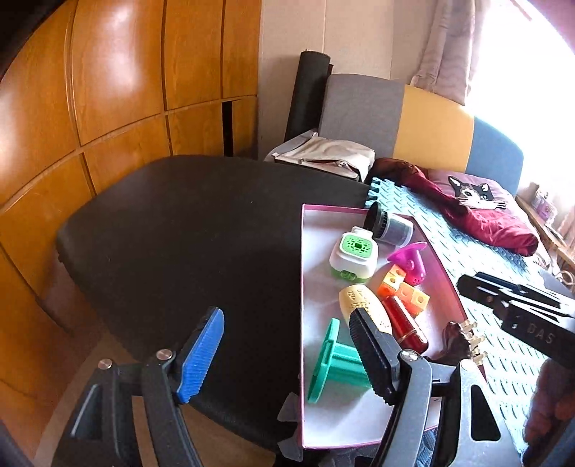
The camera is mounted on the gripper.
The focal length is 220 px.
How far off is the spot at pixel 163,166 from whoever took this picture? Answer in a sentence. Along the camera's viewing axis, the spot at pixel 163,166 is 593 mm out.
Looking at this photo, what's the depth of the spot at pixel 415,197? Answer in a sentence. Measured from the camera, the spot at pixel 415,197 is 449 mm away.
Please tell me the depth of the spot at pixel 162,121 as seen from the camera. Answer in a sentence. The spot at pixel 162,121 is at a depth of 663 mm.
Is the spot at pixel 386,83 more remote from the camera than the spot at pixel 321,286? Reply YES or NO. YES
